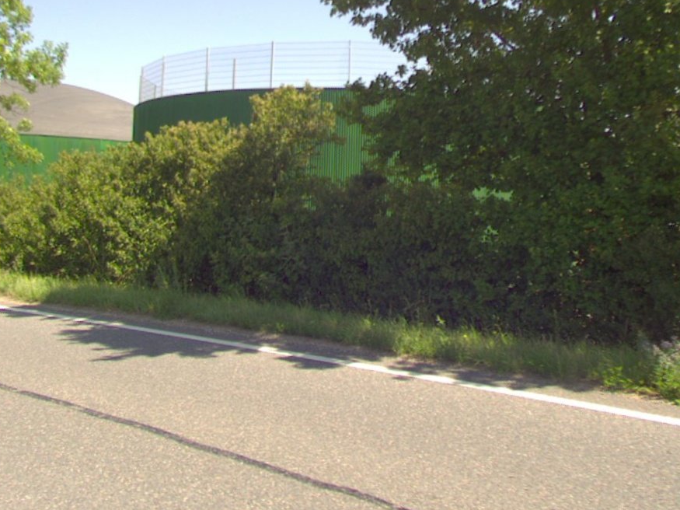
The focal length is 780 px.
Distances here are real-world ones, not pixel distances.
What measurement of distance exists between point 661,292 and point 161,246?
6934 millimetres

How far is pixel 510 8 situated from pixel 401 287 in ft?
11.1

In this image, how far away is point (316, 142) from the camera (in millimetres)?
11498

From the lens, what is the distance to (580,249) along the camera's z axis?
832 cm

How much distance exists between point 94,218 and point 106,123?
94.3 feet

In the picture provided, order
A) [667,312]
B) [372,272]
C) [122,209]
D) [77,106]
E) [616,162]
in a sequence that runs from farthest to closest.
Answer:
[77,106], [122,209], [372,272], [616,162], [667,312]

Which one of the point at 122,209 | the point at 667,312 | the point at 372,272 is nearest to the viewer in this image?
the point at 667,312

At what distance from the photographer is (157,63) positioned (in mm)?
27724

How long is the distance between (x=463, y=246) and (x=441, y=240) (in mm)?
267

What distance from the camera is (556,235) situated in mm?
8289

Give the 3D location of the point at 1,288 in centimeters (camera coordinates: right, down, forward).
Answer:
(-471, 45, 1063)

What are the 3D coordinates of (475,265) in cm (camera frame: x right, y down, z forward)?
(154, 10, 905)

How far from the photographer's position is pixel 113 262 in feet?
38.2

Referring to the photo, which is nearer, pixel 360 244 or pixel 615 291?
pixel 615 291

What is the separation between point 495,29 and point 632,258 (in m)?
3.15

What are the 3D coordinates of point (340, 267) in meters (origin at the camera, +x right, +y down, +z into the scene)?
(-0.01, 0.14, 9.91)

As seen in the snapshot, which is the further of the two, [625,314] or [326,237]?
[326,237]

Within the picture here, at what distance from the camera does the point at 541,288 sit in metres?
8.35

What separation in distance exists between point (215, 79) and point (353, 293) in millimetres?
17423

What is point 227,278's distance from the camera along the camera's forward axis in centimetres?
1066

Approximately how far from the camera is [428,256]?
9214mm

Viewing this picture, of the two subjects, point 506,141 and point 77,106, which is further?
point 77,106

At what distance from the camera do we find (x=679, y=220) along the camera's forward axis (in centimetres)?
809
